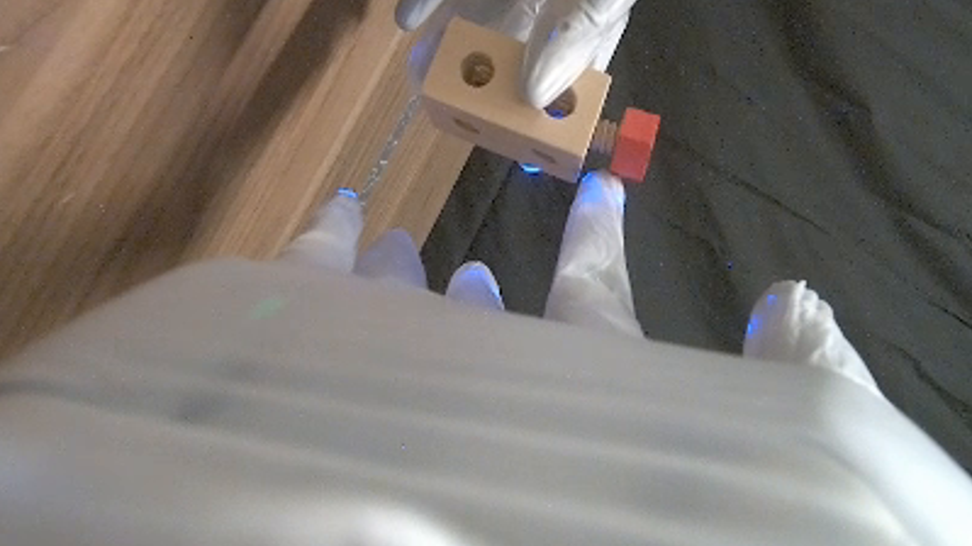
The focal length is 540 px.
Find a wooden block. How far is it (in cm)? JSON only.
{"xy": [478, 108], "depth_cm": 18.4}
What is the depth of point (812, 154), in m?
0.718
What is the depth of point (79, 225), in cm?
18.3
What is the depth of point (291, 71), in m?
0.256
